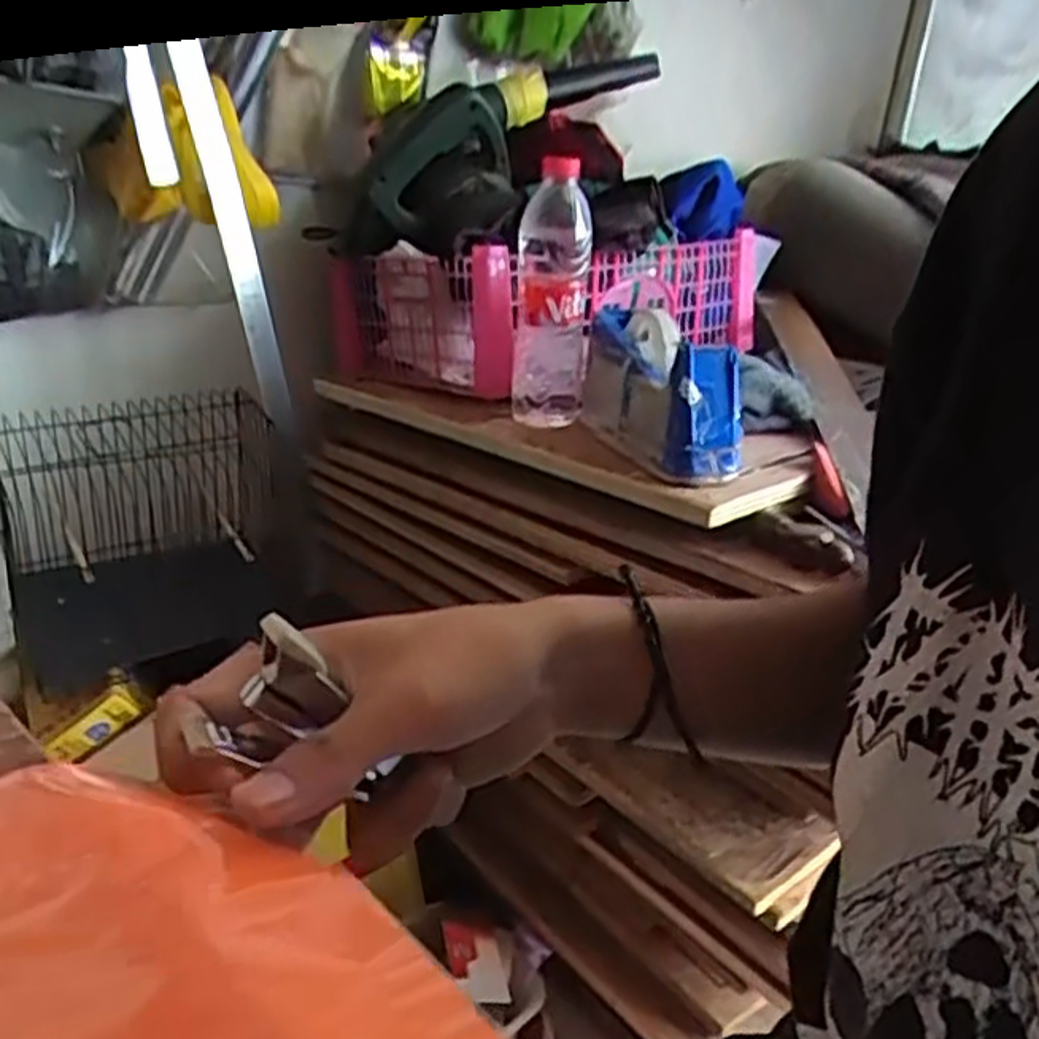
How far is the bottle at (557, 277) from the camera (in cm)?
82.6
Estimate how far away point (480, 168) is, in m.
0.873
